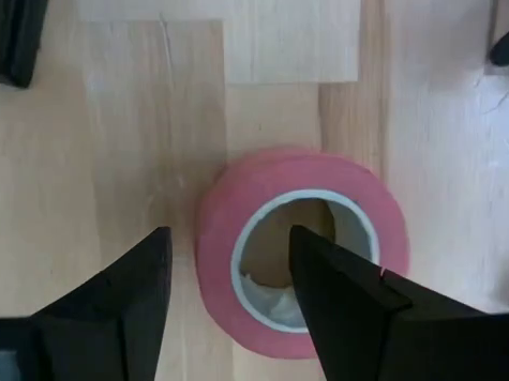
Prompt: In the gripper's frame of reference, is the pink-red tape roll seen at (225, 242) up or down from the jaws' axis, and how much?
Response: 5 millimetres up

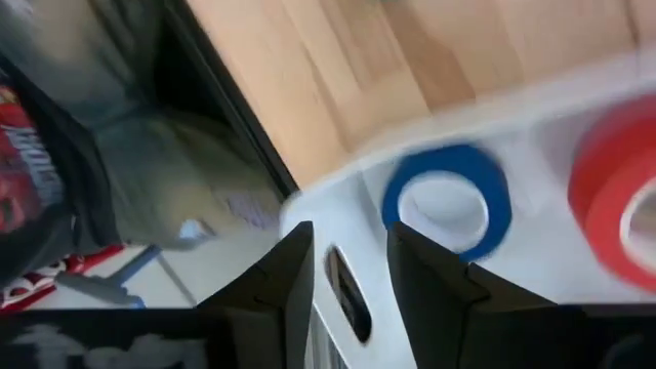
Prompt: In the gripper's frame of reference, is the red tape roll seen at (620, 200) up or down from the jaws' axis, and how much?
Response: 11 millimetres up

